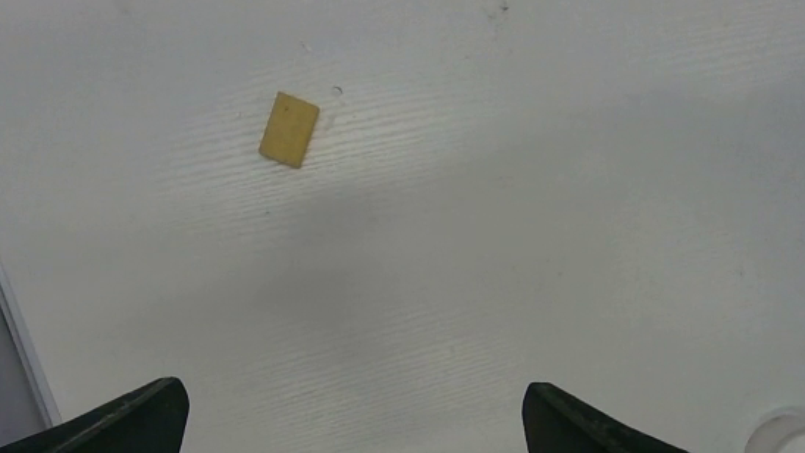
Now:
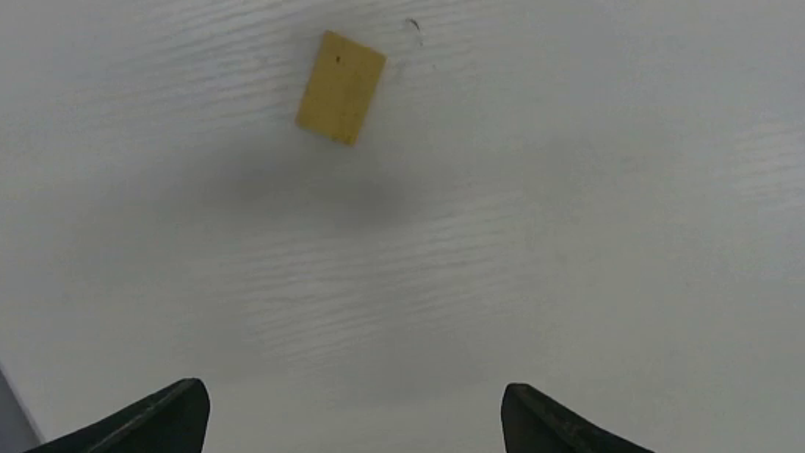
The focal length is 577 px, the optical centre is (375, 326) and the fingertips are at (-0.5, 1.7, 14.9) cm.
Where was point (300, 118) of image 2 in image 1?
[261, 150]
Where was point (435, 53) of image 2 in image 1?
[355, 107]
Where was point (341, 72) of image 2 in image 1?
[288, 117]
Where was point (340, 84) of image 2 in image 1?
[288, 125]
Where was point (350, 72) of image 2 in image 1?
[294, 117]
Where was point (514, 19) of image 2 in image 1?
[408, 85]
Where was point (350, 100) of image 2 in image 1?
[295, 136]
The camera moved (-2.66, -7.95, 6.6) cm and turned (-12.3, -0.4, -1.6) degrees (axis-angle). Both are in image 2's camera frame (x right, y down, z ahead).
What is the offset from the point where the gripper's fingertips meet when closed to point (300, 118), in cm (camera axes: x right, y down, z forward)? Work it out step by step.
Match in image 1: (261, 150)
Lens distortion: small
With the camera's turn undone = (261, 150) rotated by (12.3, 0.4, 1.6) degrees = (262, 0)
Disparity in y = 0 - 118 = -118 px
Pixels from centre = 0 - 326 = -326 px
Depth = (focal length * move down - pixels from centre * move ahead) / disparity = (577 * (-7.95) - (-326) * 6.6) / (-118) = (-4587.15 - (-2151.6)) / (-118) = -2435.55 / (-118) = 20.6 cm
Right of the camera = (x - centre x) * depth / focal length = (300 - 375) * 20.6 / 577 = -2.7 cm
Down from the camera = (y - centre y) * depth / focal length = (118 - 326) * 20.6 / 577 = -7.4 cm
From the fingertips = (right, down, depth) - fingertips = (-2.7, -7.4, 20.6) - (-0.5, 1.7, 14.9) = (-2.2, -9.1, 5.7) cm
Would the fingertips close on that exact spot? no
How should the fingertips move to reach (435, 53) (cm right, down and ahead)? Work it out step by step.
Match in image 1: (355, 107)
Lens distortion: small
With the camera's turn undone = (355, 107) rotated by (12.3, 0.4, 1.6) degrees = (366, -50)
Disparity in y = -50 - 53 = -103 px
Pixels from centre = -50 - 326 = -376 px
Depth = (focal length * move down - pixels from centre * move ahead) / disparity = (577 * (-7.95) - (-376) * 6.6) / (-103) = (-4587.15 - (-2481.6)) / (-103) = -2105.55 / (-103) = 20.4 cm
Right of the camera = (x - centre x) * depth / focal length = (435 - 375) * 20.4 / 577 = 2.1 cm
Down from the camera = (y - centre y) * depth / focal length = (53 - 326) * 20.4 / 577 = -9.7 cm
From the fingertips = (right, down, depth) - fingertips = (2.1, -9.7, 20.4) - (-0.5, 1.7, 14.9) = (2.6, -11.4, 5.5) cm
Would the fingertips close on that exact spot? no
